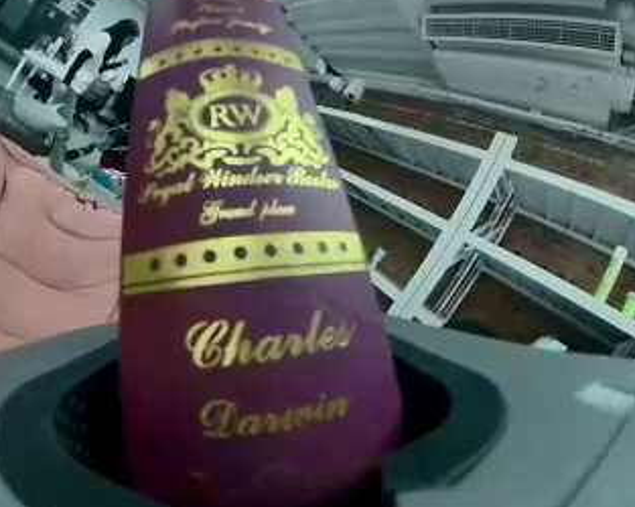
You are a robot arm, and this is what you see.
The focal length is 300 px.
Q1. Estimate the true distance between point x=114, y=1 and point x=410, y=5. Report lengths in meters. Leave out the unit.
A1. 4.590

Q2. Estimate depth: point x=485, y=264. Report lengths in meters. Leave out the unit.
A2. 1.937

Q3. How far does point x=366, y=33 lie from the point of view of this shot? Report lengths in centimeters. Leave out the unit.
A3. 265.7

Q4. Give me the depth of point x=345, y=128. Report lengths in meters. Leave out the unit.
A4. 2.561

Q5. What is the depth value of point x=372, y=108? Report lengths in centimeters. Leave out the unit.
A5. 296.1

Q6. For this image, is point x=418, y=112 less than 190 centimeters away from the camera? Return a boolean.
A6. false

